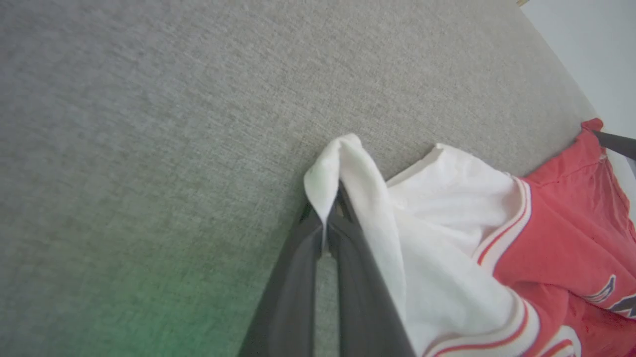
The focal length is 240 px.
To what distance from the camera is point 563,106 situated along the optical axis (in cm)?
23.1

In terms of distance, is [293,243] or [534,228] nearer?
[293,243]

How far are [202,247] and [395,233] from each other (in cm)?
7.2

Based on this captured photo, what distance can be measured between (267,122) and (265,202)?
3.2 centimetres

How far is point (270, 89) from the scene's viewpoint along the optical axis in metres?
0.101

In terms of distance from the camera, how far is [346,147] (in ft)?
0.334

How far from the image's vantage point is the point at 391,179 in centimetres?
11.9

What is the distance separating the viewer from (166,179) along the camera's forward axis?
0.081m

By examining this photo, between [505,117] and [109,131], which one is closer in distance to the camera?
[109,131]

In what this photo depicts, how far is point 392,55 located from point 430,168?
65 mm

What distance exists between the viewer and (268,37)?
4.09 inches

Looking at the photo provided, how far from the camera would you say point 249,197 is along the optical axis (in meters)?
0.092

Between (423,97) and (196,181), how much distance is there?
0.406 feet

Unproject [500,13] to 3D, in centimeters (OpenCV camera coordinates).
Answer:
(16.2, -13.9, 20.8)

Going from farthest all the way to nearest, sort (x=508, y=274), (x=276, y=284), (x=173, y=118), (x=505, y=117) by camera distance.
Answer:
1. (x=505, y=117)
2. (x=508, y=274)
3. (x=173, y=118)
4. (x=276, y=284)

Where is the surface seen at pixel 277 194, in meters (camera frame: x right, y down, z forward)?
(-0.016, 0.010, 0.096)

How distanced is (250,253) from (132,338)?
0.143 feet

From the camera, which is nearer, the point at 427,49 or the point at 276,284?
the point at 276,284

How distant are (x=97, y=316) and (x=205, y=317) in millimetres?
31

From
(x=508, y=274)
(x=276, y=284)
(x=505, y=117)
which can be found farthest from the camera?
(x=505, y=117)

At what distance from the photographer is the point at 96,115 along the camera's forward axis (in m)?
0.075

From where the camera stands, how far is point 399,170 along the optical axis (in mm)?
123

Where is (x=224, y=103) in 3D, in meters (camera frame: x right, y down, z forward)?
(-0.036, -0.025, 0.092)
